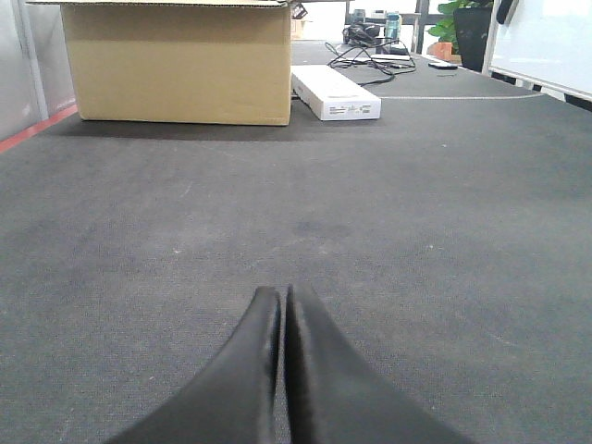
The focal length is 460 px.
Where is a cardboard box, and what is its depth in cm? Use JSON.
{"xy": [180, 65], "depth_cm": 94.1}
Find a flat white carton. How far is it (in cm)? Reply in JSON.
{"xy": [335, 92], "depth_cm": 112.2}
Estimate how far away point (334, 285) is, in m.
0.437
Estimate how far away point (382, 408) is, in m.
0.067
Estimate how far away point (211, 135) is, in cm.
92.1
